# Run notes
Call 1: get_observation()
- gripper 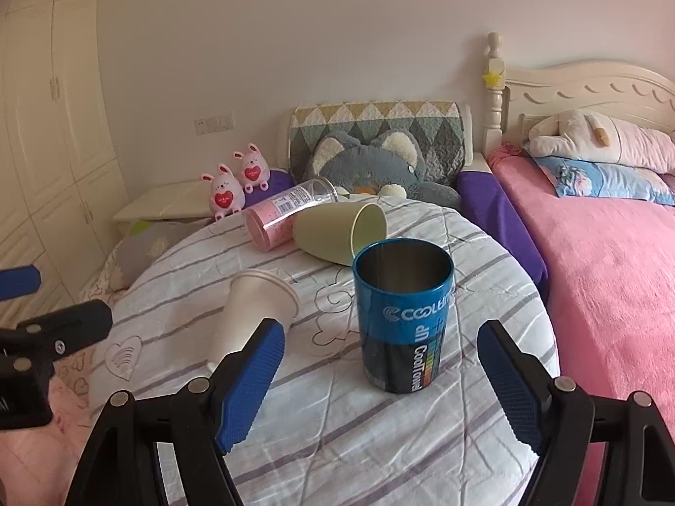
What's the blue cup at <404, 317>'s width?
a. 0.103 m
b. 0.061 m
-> b
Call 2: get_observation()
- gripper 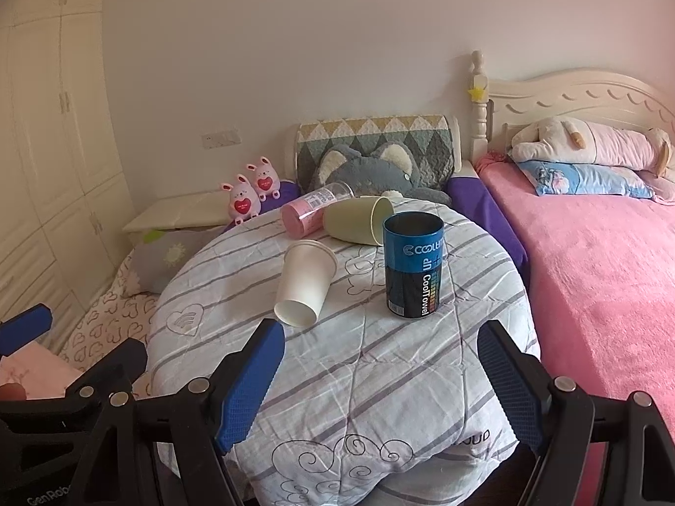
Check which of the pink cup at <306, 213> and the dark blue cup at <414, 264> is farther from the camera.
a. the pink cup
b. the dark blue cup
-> a
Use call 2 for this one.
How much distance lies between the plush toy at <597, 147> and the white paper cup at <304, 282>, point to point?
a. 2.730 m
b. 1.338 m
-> b
